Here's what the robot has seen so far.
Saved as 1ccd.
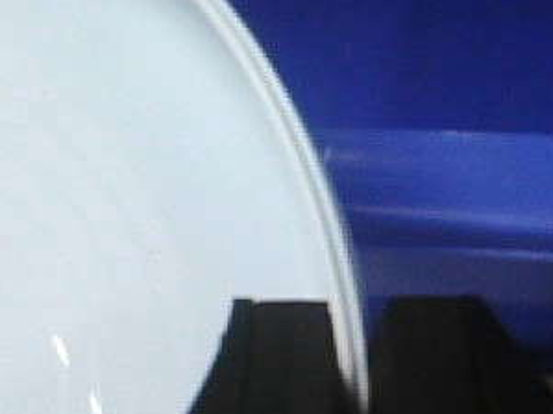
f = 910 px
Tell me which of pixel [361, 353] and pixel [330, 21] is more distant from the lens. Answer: pixel [330, 21]
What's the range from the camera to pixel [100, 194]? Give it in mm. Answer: 145 mm
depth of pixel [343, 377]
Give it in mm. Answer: 97 mm
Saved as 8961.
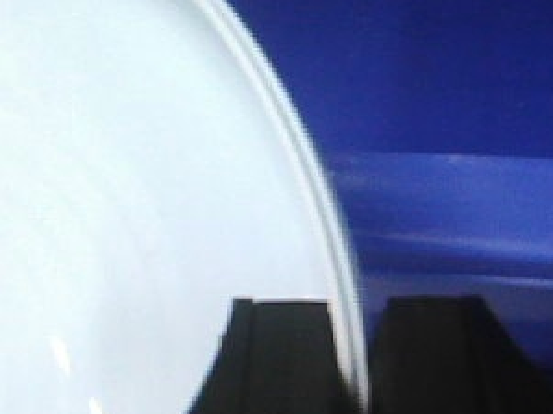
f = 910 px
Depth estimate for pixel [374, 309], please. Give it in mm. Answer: 238 mm
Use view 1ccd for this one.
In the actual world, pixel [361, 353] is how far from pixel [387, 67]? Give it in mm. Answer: 320 mm
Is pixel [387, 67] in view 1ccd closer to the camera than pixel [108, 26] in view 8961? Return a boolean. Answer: false
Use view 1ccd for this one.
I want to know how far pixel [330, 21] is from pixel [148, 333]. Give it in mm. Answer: 309 mm
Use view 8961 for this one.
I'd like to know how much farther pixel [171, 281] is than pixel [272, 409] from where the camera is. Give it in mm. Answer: 51 mm
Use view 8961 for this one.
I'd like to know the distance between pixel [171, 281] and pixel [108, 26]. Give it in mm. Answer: 41 mm
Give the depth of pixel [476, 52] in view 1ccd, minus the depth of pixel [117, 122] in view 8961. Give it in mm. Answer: 257 mm
